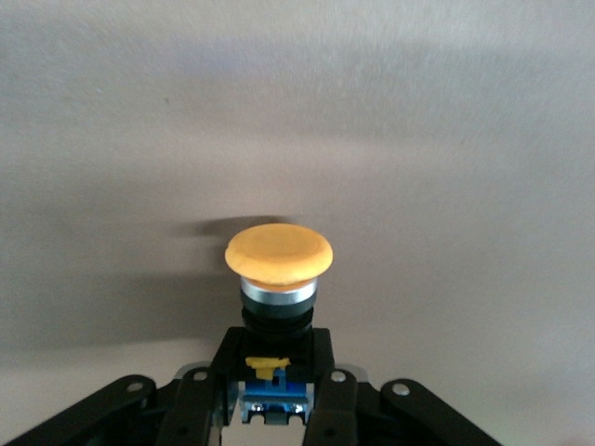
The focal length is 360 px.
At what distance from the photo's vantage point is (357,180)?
15.3 cm

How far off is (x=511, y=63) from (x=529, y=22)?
0.015 meters

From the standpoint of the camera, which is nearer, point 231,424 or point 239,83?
point 239,83

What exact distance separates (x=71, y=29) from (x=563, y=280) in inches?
10.22

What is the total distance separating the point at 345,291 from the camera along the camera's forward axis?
0.178 meters

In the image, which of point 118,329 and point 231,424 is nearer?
point 118,329

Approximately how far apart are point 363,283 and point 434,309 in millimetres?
49

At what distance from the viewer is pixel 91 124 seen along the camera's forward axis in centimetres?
12.4

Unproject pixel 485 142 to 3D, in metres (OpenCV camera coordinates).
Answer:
(0.081, -0.037, 0.157)

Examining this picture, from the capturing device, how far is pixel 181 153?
0.135 metres

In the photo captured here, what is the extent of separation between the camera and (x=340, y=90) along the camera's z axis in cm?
13.6

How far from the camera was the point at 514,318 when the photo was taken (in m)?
0.212

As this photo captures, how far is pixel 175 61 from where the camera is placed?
121mm

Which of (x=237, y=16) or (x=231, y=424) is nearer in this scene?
(x=237, y=16)

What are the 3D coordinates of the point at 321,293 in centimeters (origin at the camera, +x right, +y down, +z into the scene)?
(1.0, 3.2, 17.6)

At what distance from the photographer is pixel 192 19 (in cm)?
11.7
